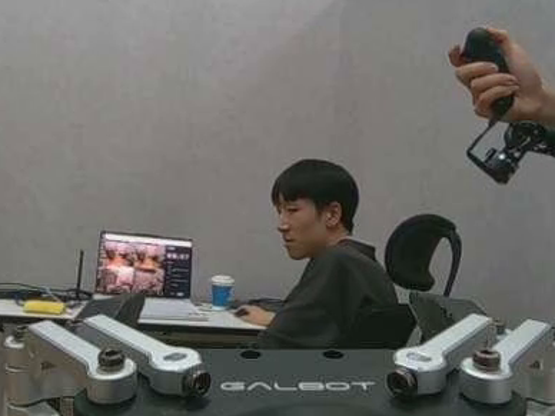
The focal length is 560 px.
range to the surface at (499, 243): 1.462 m
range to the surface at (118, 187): 2.237 m
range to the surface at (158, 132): 2.290 m
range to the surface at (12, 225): 2.107 m
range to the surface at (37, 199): 2.137 m
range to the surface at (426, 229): 1.186 m
